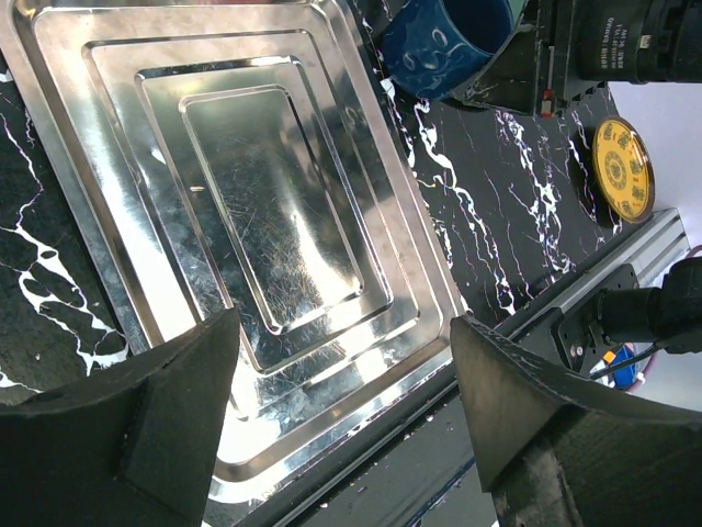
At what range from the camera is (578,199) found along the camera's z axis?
1.767 ft

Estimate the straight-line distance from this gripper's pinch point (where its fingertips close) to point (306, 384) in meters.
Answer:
0.176

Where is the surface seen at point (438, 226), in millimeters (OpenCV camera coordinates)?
(81, -38, 404)

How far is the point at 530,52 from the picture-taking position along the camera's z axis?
1.015ft

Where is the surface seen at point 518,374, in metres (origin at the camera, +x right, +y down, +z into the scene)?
(0.036, 0.023, 0.092)

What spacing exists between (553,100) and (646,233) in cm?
43.6

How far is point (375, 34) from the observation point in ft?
1.305

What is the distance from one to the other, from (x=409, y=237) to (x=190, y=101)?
0.205 m

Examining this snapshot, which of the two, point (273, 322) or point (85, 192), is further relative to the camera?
point (273, 322)

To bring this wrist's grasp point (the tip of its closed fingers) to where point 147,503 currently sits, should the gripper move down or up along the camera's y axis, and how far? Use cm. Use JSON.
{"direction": "down", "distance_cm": 2.5}

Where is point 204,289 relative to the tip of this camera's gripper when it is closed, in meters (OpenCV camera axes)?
(-0.096, -0.005, 0.132)

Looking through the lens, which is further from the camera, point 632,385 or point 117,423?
point 632,385

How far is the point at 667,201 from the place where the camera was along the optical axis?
0.688 m

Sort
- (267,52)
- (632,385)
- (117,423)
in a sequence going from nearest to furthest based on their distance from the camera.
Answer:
(117,423) → (267,52) → (632,385)

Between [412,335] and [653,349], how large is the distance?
12.06 inches

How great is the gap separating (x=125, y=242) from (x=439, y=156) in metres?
0.289

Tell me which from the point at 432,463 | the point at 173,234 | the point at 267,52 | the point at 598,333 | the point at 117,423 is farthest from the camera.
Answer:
the point at 598,333

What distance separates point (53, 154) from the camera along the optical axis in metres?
0.243

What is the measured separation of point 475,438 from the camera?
12.0 cm

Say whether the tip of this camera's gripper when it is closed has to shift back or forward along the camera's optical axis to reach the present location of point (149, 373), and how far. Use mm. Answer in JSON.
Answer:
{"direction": "back", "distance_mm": 63}

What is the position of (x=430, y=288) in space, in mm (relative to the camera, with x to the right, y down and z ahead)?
(70, 19, 384)

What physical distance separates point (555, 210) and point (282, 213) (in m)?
0.352

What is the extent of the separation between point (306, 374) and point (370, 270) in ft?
0.325

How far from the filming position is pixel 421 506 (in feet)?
1.131

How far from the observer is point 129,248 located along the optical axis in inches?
10.28

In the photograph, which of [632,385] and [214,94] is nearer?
[214,94]

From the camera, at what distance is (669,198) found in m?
0.684
